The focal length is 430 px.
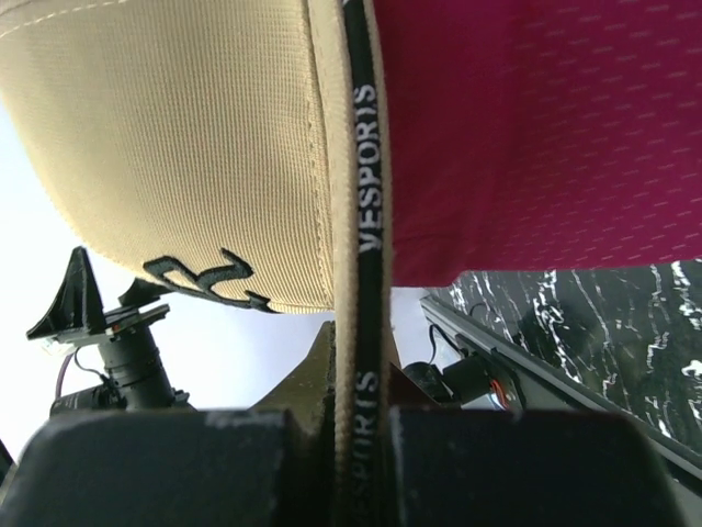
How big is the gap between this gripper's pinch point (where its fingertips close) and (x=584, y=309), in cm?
28.7

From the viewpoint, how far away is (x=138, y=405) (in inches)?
18.94

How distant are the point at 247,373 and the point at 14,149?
0.613m

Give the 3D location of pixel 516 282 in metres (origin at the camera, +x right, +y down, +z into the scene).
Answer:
(0.174, 0.016, 0.463)

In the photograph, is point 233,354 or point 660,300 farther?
point 233,354

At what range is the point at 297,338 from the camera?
927 mm

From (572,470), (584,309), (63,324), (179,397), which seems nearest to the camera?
(572,470)

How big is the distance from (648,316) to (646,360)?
0.042 metres

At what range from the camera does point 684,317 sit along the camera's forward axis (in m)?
0.259

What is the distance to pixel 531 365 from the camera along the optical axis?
51.1 centimetres

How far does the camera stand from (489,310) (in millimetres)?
575

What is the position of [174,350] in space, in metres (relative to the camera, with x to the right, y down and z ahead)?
(-0.369, 0.169, 0.876)

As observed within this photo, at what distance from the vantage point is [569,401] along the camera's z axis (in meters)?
0.443

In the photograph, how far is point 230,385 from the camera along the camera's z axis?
2.988 feet

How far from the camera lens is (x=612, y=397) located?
373 mm

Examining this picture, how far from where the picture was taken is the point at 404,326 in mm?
970

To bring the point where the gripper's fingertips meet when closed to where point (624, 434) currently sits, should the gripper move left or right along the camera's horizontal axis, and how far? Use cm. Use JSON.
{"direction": "right", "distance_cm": 2.2}

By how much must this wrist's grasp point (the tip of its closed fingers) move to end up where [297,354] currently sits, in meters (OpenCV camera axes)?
(-0.123, 0.167, 0.784)

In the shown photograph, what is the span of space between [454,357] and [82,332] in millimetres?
618

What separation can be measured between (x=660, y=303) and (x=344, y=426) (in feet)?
0.950

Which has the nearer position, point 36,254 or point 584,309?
point 584,309

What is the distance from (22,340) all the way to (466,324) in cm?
84.8

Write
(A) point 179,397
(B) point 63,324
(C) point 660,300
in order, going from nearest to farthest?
(C) point 660,300, (B) point 63,324, (A) point 179,397

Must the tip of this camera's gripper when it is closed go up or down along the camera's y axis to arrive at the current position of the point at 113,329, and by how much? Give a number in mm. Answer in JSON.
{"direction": "down", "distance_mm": 44}

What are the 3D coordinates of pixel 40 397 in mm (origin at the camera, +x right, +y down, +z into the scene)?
(-634, 261, 853)

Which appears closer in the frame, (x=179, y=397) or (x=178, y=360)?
(x=179, y=397)
